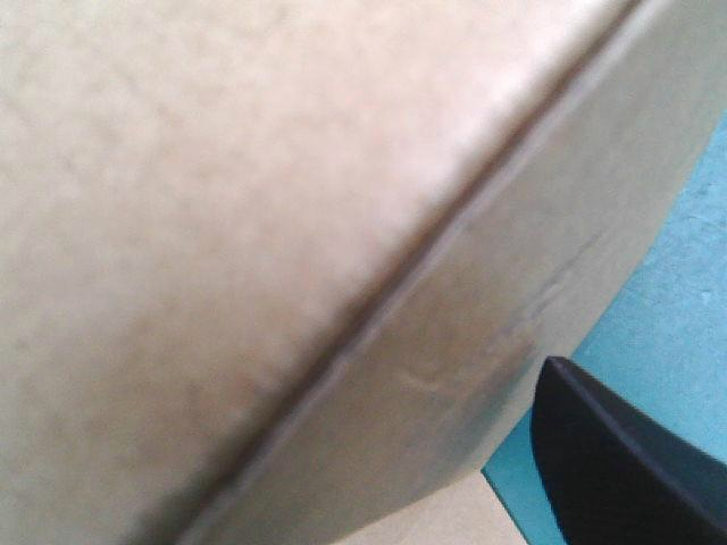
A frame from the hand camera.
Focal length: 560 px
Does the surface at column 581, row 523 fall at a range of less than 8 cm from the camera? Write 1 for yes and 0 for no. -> 0
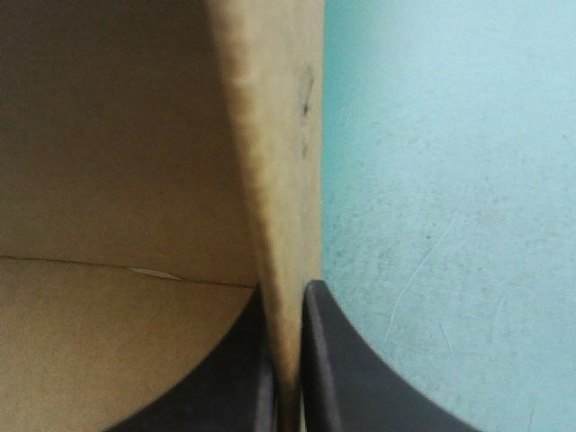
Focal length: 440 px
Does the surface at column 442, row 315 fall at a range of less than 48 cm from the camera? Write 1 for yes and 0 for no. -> 1
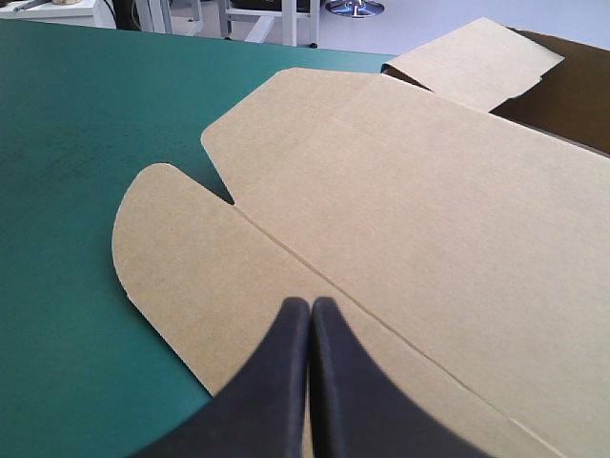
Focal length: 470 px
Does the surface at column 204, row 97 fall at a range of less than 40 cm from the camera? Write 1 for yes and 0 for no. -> 0
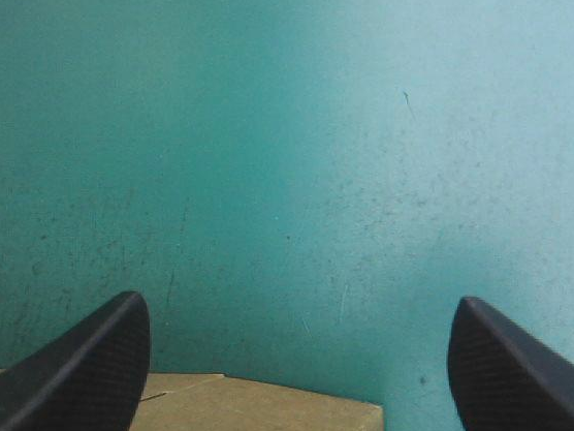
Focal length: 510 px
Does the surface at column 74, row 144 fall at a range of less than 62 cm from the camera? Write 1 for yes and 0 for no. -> 1
